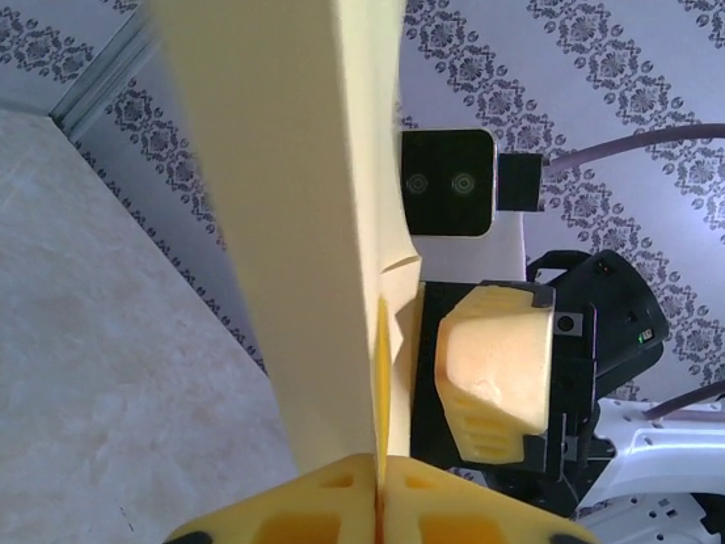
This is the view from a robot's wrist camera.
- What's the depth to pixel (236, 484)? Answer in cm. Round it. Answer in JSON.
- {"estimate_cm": 51}
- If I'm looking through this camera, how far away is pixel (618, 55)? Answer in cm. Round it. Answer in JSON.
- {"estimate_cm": 64}
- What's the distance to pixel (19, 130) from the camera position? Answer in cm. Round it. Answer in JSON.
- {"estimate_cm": 65}
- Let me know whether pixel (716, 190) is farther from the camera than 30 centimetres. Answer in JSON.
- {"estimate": true}
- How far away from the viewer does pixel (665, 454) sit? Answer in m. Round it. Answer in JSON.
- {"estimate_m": 0.33}
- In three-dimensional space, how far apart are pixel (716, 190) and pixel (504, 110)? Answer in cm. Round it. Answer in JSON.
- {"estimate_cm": 29}
